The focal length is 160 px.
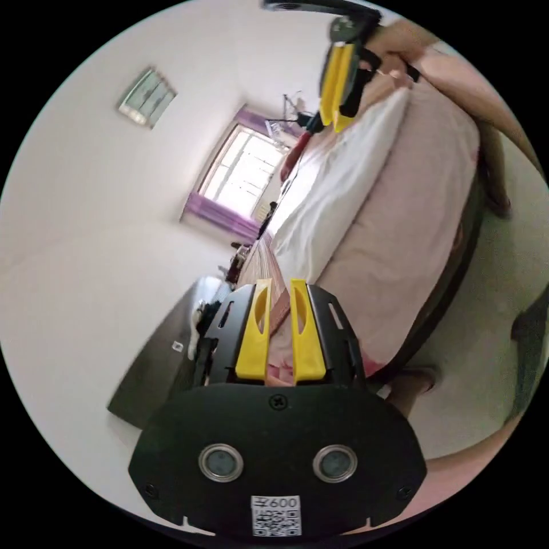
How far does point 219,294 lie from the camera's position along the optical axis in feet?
7.855

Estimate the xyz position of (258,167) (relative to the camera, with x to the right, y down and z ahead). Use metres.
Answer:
(-0.530, -3.282, 4.048)

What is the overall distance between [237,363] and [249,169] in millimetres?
5193

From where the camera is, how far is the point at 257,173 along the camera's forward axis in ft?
13.548

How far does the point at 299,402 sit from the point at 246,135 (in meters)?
5.548

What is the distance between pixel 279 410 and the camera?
0.142 ft

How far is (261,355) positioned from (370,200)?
1.068ft

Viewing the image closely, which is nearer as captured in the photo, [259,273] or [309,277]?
[309,277]

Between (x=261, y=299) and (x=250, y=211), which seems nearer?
(x=261, y=299)

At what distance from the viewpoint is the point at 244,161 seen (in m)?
3.915

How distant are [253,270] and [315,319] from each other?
121.5 centimetres

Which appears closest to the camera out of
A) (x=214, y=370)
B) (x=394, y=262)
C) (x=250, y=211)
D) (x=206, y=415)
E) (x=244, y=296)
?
(x=206, y=415)

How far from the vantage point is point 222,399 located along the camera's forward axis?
0.046 meters

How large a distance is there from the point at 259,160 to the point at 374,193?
5.012 m

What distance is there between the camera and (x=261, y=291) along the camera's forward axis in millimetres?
108

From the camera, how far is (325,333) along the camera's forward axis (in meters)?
0.079

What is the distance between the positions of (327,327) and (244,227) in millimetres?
4745

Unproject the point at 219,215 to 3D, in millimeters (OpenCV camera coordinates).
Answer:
(-1644, -1837, 4234)

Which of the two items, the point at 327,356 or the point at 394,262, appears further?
the point at 394,262

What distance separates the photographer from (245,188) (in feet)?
14.031

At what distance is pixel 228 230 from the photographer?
4441mm

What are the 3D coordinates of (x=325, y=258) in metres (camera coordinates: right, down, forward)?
(0.101, -0.045, 0.325)

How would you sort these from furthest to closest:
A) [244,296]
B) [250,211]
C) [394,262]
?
[250,211] → [394,262] → [244,296]
